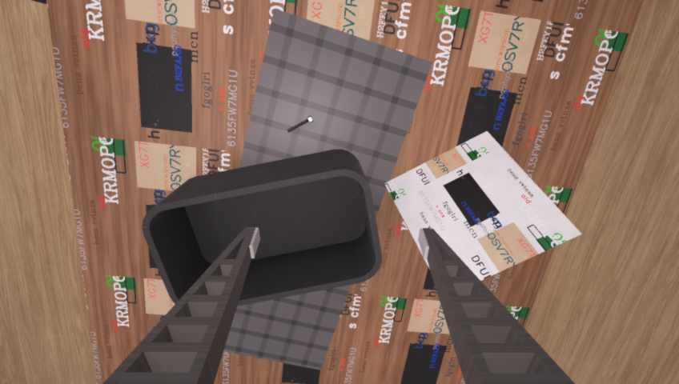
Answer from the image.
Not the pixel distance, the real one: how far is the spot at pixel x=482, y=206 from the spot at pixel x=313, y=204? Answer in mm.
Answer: 223 mm.
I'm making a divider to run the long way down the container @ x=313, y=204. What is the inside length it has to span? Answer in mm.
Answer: 245 mm.
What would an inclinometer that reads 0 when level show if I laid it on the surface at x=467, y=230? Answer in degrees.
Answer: 57 deg.
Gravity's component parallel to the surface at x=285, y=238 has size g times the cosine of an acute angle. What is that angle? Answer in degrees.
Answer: 90 deg.
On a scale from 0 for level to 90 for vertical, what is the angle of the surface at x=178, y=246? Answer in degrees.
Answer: 90 deg.
